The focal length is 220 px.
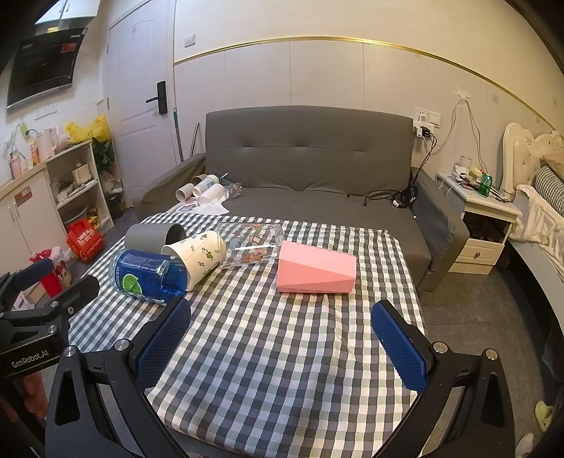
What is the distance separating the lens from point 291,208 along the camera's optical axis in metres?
0.940

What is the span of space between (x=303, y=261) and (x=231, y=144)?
107.4cm

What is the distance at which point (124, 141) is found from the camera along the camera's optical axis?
1387 millimetres

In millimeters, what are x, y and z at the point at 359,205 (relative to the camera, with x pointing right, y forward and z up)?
(350, 947, 144)

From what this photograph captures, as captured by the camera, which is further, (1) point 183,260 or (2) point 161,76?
(2) point 161,76

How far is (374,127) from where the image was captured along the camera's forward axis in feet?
2.983

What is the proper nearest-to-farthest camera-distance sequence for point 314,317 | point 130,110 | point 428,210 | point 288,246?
point 314,317
point 288,246
point 428,210
point 130,110

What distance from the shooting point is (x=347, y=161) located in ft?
3.308

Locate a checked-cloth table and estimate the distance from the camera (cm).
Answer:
(282, 352), 21.2 cm

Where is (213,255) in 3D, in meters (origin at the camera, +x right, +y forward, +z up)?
(-0.099, 0.300, -0.027)

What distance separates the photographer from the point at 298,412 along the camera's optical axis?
152mm

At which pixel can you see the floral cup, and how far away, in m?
(197, 254), 0.276 m

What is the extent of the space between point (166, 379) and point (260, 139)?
3.702 ft

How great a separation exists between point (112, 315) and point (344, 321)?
325 millimetres

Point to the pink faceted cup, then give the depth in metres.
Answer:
[315, 269], 0.252 metres

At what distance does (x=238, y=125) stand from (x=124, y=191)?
1469 millimetres

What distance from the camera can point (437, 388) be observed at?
0.135ft

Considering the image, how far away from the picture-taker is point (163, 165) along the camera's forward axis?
56.77 inches

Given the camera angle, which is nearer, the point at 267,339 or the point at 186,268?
the point at 267,339

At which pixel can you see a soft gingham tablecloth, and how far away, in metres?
(282,334), 0.232 metres

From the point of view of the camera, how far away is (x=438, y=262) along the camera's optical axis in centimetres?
63.8

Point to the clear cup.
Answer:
(252,242)
